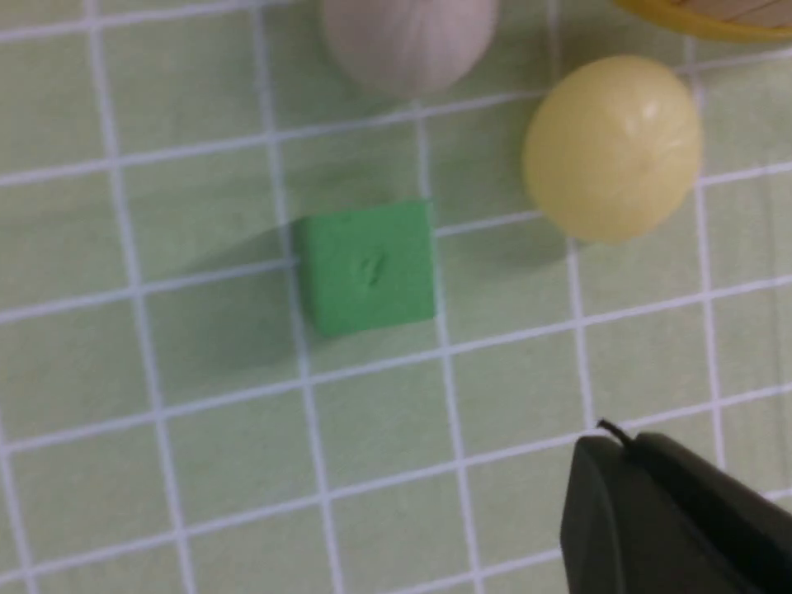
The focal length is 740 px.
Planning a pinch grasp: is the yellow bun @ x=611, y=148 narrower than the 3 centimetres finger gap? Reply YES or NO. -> NO.
